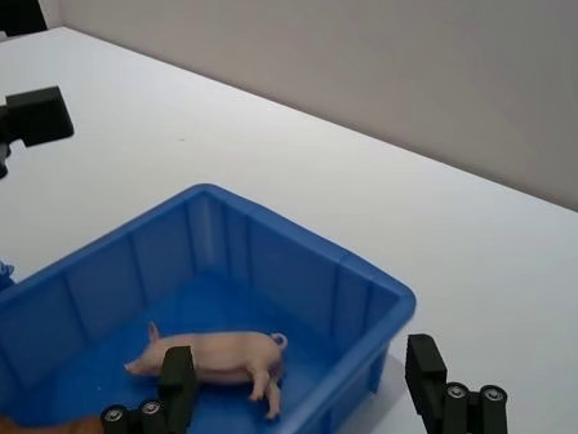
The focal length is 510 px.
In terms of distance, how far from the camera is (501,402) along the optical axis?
146mm

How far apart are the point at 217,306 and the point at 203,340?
58mm

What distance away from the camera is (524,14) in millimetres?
416

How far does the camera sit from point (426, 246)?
16.48 inches

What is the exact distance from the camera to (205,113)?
23.73 inches

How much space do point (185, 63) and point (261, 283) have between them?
456mm

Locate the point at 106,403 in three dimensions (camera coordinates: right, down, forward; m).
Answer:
(-0.109, 0.111, 0.298)

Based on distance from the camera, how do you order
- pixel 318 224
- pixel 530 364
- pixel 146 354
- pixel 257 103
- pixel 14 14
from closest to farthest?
pixel 14 14
pixel 146 354
pixel 530 364
pixel 318 224
pixel 257 103

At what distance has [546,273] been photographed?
1.287 ft

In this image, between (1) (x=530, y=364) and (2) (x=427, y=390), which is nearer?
(2) (x=427, y=390)

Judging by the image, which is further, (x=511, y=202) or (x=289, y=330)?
(x=511, y=202)

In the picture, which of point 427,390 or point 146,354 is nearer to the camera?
point 427,390

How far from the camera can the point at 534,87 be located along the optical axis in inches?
17.17

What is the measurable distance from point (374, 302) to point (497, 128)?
26.7 cm

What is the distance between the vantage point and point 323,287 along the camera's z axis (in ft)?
1.046

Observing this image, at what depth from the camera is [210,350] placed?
0.297m

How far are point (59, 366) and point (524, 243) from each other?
0.362 meters

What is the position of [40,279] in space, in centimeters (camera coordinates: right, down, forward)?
(-14.1, 3.6, 28.5)

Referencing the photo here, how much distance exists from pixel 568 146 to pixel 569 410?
23.8cm

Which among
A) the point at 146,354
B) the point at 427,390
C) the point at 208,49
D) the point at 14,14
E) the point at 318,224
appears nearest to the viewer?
the point at 427,390

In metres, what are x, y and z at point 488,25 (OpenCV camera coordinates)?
(0.171, -0.164, 0.437)

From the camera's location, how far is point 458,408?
145 millimetres

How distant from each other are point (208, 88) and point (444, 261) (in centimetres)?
39.5
